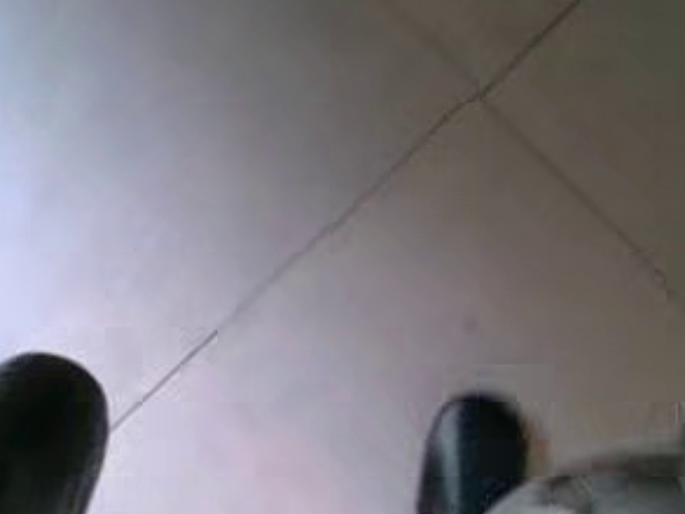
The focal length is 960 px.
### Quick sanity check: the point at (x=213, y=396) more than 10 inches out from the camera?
Yes

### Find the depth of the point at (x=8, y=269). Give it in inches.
Around 25.7 inches

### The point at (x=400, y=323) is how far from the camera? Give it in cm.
Around 65.1 centimetres

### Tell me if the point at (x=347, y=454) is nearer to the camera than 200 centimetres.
Yes

